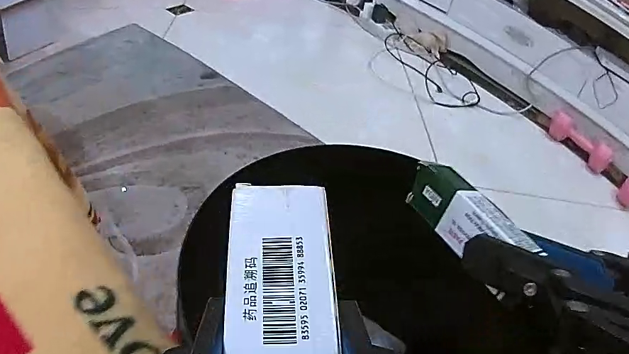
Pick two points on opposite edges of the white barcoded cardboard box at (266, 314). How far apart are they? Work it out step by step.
Physical size ≈ 2.9 cm
Edges: (223, 314), (337, 314)
Size in the image = 337 - 223 = 114 px
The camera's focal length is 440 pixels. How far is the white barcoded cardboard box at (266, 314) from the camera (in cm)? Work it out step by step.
Distance from the camera = focal length × physical size / size in the image = 440 × 2.9 / 114 = 11.2 cm
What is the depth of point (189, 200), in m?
0.866
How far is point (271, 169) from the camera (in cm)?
25.7
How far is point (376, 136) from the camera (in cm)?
109.0
